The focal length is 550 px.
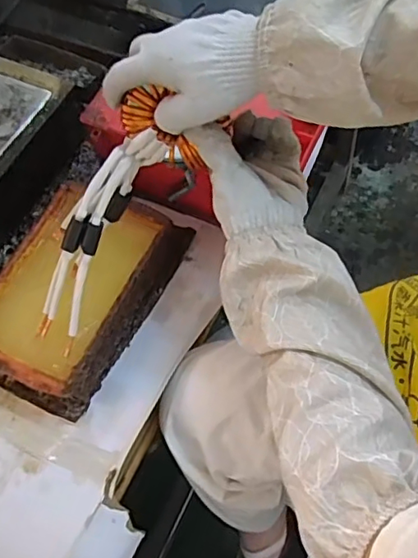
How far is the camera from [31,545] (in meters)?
0.524

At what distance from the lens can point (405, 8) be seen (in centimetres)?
33.5

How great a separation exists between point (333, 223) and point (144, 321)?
3.205 ft

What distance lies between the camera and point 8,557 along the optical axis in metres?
0.523

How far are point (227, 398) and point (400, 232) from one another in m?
1.093

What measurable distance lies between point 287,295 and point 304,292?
0.045ft

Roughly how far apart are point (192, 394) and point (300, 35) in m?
0.320

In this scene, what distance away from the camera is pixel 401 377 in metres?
0.475

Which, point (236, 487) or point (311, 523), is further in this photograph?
point (236, 487)

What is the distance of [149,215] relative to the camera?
57.6 cm

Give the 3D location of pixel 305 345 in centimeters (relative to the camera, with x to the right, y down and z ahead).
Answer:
(6.9, 4.4, 37.9)

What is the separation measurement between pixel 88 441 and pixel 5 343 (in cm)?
12.2

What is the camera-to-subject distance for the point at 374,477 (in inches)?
12.42

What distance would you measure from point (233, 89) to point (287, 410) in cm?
22.8

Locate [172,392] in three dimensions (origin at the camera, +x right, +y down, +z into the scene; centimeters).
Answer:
(-3.1, 10.3, 52.9)

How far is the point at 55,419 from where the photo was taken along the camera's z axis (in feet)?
1.874

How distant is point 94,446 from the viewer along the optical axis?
1.821 feet

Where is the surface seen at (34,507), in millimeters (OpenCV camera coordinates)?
(-155, 204, 541)

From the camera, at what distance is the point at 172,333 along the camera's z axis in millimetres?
585
